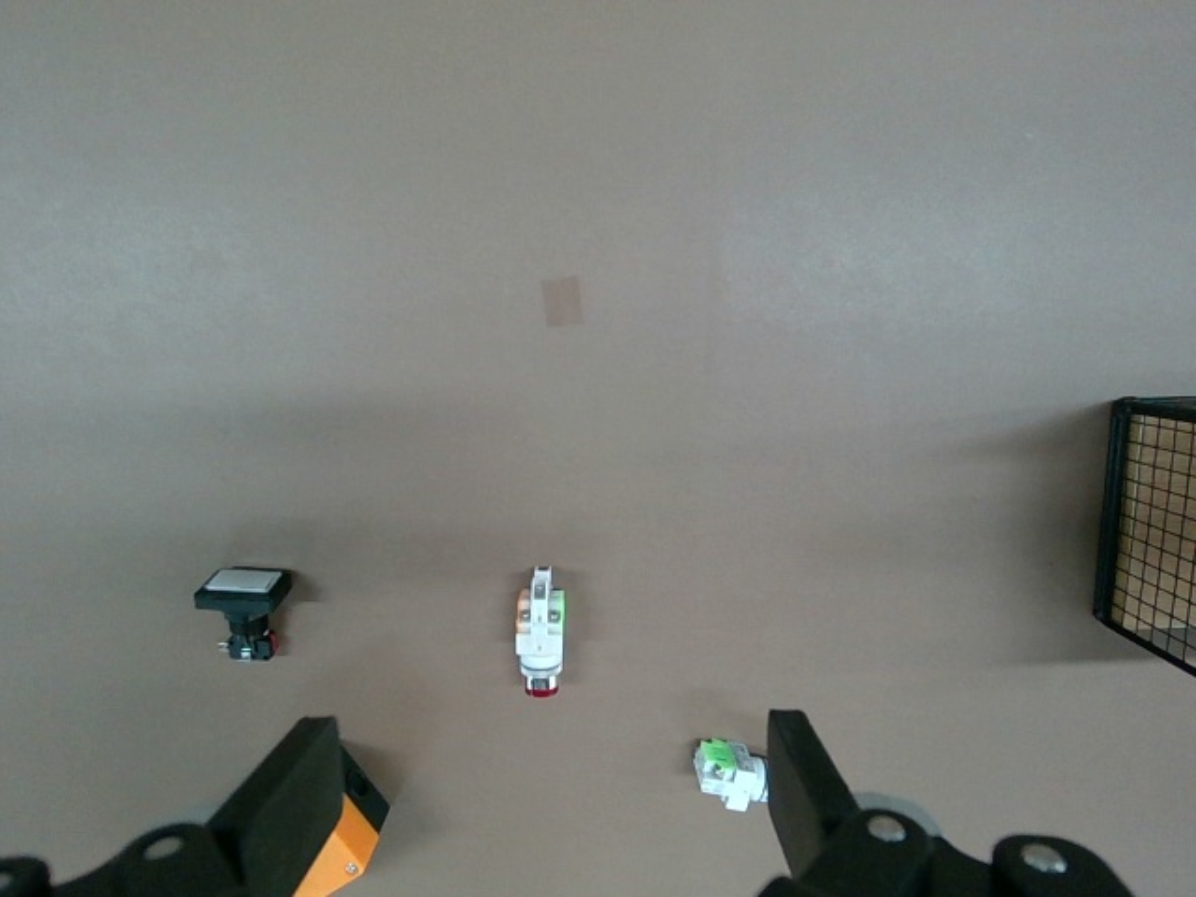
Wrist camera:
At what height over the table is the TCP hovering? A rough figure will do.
322 millimeters
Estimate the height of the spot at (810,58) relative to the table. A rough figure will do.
0 millimeters
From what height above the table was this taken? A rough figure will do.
473 millimeters
